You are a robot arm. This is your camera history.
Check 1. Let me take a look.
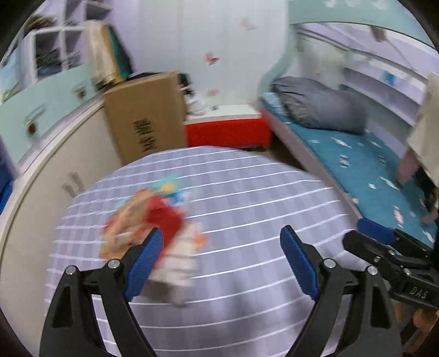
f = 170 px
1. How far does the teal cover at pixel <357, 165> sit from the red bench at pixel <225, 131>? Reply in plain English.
approx 110cm
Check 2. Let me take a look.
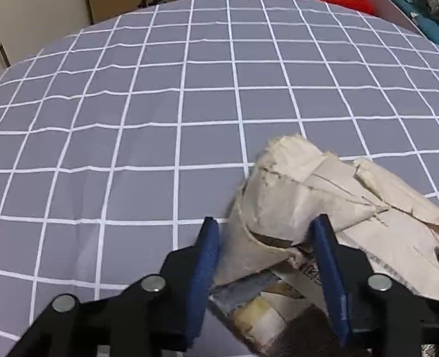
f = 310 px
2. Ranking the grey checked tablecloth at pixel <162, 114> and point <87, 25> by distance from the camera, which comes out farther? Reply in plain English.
Point <87, 25> lies farther out.
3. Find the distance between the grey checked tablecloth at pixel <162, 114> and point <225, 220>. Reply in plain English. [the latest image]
About 9cm.
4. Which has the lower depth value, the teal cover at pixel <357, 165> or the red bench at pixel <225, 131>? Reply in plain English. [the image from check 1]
The teal cover is closer to the camera.
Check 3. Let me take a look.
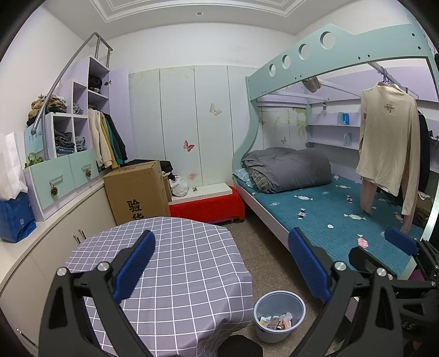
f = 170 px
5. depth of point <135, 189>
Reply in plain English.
It's roughly 117cm from the lens.
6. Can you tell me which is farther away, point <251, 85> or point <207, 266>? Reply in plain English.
Point <251, 85> is the farther one.
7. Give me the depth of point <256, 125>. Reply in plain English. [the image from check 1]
145cm from the camera.
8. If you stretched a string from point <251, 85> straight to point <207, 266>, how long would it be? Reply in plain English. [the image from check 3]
It's about 191cm.
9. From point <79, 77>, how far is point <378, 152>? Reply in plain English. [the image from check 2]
I'd say 23cm.
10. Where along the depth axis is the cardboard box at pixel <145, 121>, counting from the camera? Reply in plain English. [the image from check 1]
Looks like 88cm.
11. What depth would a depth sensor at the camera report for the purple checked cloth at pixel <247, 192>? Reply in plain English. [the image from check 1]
30cm.
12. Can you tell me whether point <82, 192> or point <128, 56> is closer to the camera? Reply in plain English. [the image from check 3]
Point <82, 192> is closer to the camera.
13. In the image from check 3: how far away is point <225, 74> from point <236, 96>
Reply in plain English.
Close to 32cm.
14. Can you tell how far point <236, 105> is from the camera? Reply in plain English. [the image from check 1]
Depth: 159cm.
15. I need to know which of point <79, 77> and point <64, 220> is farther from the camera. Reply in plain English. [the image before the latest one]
My answer is point <79, 77>.
